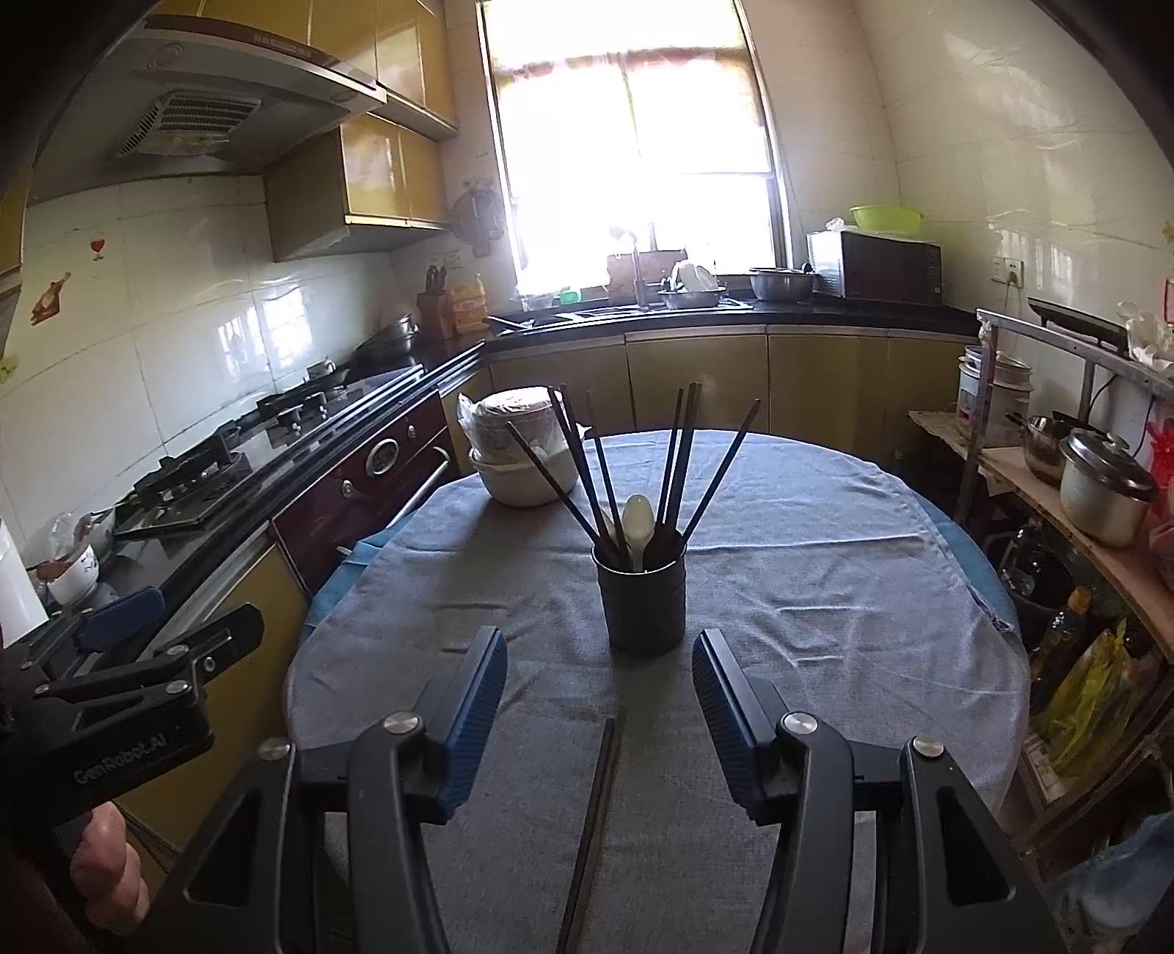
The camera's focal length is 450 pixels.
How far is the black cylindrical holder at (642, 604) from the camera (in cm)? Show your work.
Real size ≈ 7.3 cm
Opposite edges: (602, 603), (684, 603)
Size in pixels = 684 − 602 = 82 px
Depth = focal length × real size ÷ size in pixels = 450 × 7.3 ÷ 82 = 40.1 cm
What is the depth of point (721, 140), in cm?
133.6
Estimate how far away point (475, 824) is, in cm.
27.6
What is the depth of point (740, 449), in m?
0.77
